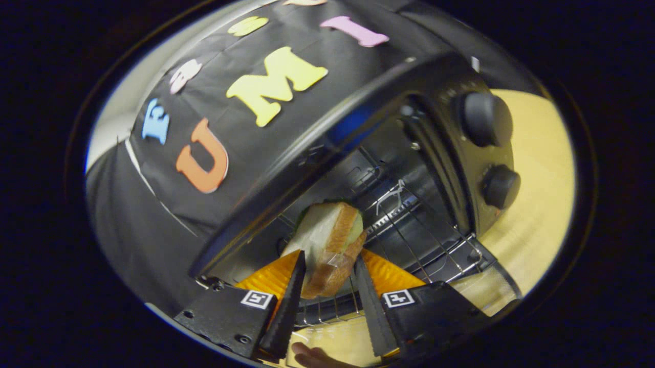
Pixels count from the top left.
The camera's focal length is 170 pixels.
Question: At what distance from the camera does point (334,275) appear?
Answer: 105 mm.

